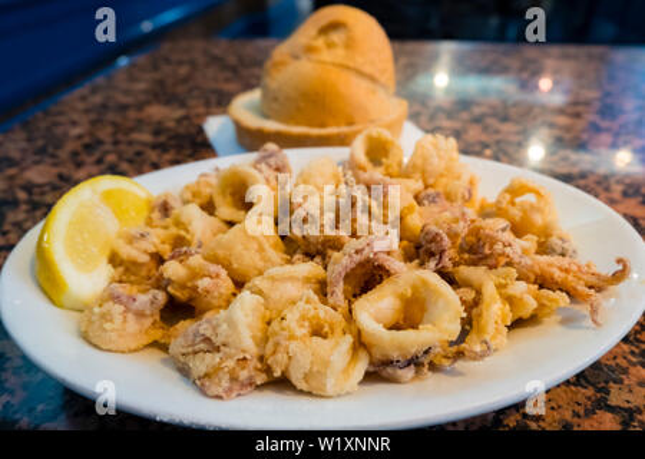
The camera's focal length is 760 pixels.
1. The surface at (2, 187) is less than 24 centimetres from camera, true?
no
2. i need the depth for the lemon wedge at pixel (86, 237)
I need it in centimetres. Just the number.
36.1
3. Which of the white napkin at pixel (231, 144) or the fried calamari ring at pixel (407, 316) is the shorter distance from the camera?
fried calamari ring
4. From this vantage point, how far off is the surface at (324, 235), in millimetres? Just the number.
348
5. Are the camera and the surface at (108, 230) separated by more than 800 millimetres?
no
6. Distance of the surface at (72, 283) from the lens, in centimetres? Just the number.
34.0
